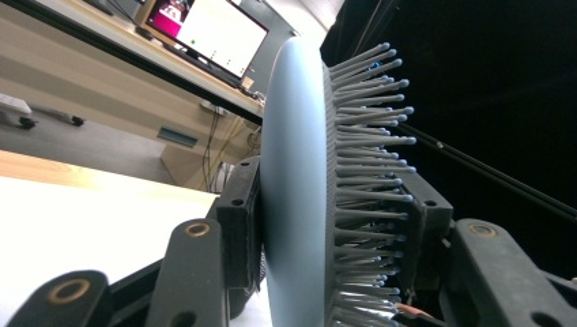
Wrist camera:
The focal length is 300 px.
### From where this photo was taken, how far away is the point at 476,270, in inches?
2.4 inches

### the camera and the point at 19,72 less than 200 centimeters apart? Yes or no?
yes

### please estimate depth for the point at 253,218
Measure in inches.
3.4 inches

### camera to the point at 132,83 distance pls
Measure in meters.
1.301 meters

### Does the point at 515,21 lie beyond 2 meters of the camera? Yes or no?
no

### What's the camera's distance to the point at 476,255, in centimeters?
6.5 centimeters

